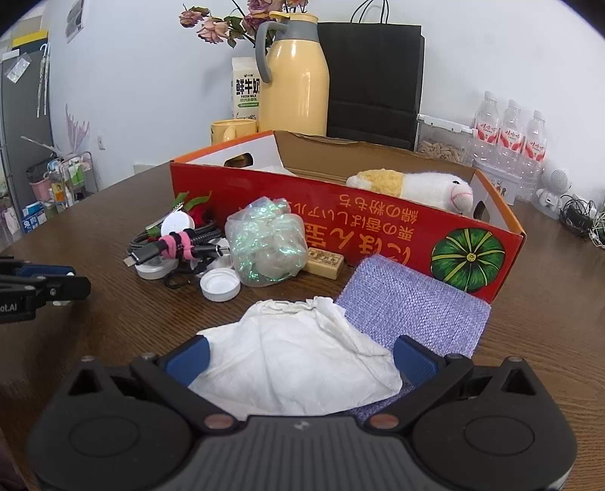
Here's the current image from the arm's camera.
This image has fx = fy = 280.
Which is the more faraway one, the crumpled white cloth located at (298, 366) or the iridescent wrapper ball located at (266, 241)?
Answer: The iridescent wrapper ball, it's more distant.
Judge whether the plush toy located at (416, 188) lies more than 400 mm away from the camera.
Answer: no
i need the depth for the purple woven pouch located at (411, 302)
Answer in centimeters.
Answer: Roughly 16.8 cm.
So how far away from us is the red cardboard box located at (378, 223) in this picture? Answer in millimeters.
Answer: 204 mm, roughly.
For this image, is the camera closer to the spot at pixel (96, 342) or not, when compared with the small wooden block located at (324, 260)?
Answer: yes
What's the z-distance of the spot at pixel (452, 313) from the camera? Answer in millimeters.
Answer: Looks like 158 mm.
